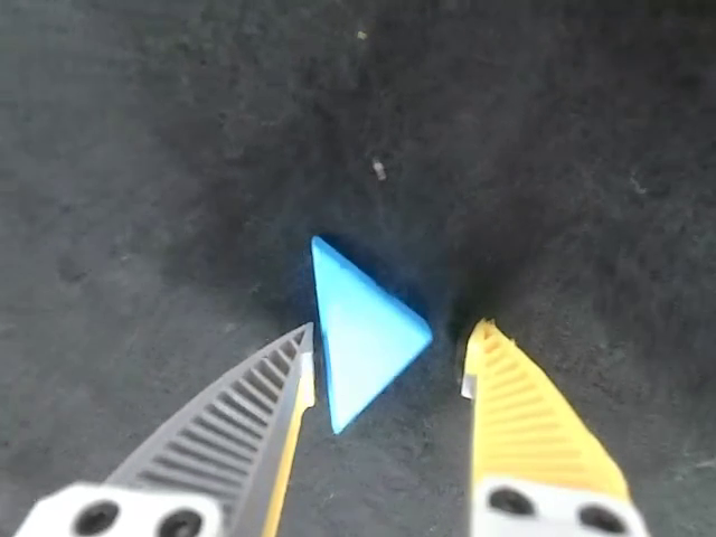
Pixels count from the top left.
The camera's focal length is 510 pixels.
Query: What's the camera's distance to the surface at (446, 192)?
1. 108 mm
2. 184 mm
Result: 1
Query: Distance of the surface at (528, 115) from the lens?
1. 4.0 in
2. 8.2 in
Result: 1
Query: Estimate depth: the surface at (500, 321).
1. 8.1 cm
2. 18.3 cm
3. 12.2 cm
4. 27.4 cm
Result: 3
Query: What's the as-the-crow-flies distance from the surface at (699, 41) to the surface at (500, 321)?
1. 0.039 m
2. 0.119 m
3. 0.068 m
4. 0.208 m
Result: 3
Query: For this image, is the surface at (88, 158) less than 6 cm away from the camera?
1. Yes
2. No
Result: 2
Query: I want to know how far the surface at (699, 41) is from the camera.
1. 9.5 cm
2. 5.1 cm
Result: 1
